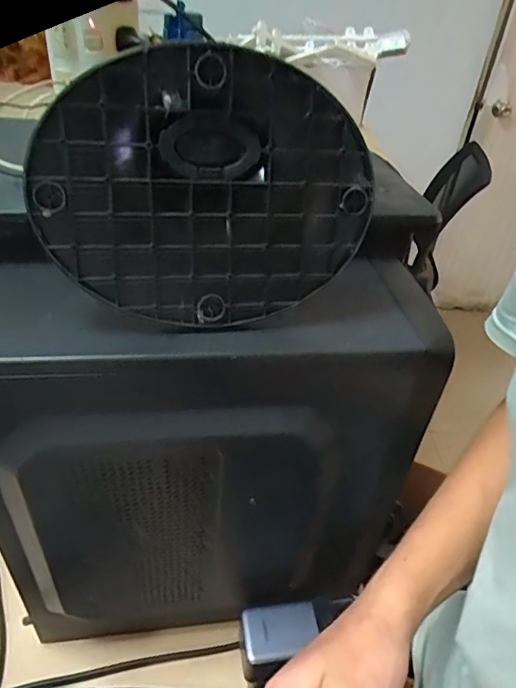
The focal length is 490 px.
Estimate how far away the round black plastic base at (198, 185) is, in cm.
31.3
